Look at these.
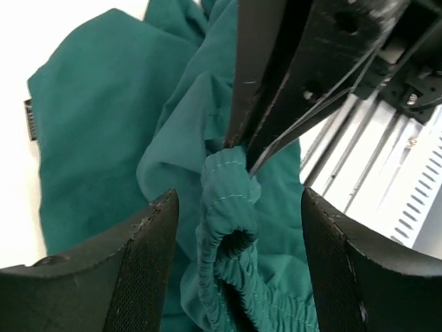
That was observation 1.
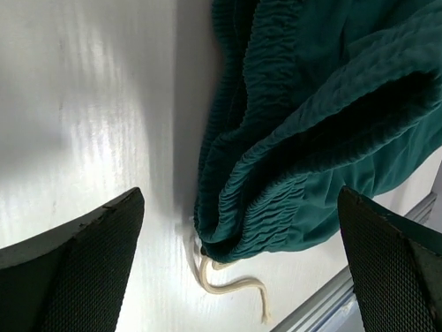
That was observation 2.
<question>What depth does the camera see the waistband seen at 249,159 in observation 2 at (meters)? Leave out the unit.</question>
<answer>0.168</answer>
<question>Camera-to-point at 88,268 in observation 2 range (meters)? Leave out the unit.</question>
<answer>0.100</answer>
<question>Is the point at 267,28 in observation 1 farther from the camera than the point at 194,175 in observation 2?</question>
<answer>No</answer>
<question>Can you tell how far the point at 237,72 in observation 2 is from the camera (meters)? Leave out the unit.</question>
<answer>0.200</answer>
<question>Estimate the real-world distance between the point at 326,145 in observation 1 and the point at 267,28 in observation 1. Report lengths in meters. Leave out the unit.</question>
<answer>0.287</answer>
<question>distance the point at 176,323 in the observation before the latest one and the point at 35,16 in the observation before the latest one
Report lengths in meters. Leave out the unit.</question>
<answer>0.363</answer>
